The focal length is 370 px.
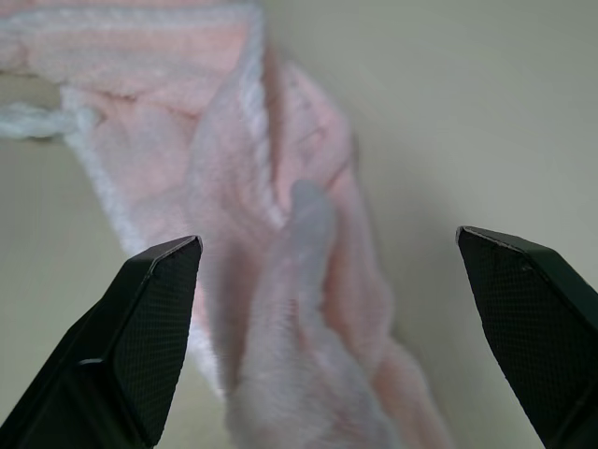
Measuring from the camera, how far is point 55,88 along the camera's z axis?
18.4cm

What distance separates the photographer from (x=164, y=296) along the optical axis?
0.249ft

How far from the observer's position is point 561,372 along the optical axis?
6.3cm

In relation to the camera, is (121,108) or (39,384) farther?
(121,108)

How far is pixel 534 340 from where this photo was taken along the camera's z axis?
0.229 ft

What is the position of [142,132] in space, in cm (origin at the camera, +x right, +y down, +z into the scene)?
(-7.2, -4.4, 17.5)

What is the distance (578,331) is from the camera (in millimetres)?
60

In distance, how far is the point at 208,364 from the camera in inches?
4.94

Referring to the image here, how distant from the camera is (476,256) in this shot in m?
0.09

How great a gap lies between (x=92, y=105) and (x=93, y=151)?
0.03 meters

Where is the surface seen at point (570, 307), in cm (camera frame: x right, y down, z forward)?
(4.7, 1.4, 6.1)

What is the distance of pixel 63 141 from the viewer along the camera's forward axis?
0.17 metres

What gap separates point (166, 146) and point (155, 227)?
4.0 cm

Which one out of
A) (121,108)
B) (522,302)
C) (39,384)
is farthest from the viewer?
(121,108)

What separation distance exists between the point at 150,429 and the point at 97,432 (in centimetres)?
1.1

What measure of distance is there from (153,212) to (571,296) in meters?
0.15

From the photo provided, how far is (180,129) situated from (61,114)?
0.06m

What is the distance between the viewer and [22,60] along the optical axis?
183 mm

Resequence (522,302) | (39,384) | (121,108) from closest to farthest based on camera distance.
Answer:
(39,384)
(522,302)
(121,108)

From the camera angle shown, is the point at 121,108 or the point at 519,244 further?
the point at 121,108

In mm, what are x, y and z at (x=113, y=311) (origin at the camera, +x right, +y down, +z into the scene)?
(-31, 15, 63)

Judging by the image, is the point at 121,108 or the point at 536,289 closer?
the point at 536,289
